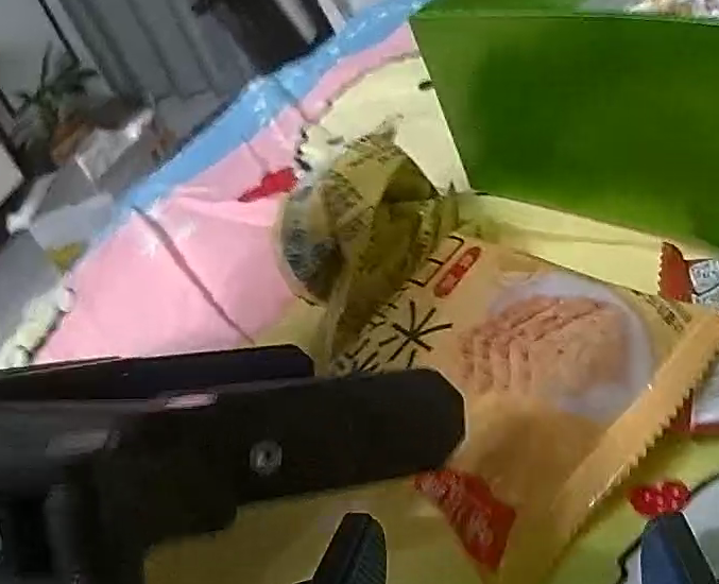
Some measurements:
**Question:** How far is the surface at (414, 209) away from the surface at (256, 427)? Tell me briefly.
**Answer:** Straight line: 11.3 cm.

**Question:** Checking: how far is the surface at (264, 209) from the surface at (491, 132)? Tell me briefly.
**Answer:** ~10.7 cm

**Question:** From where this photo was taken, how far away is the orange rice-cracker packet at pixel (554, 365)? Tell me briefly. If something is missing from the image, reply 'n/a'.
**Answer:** That's 13.4 cm.

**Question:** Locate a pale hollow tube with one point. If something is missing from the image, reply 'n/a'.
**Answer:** n/a

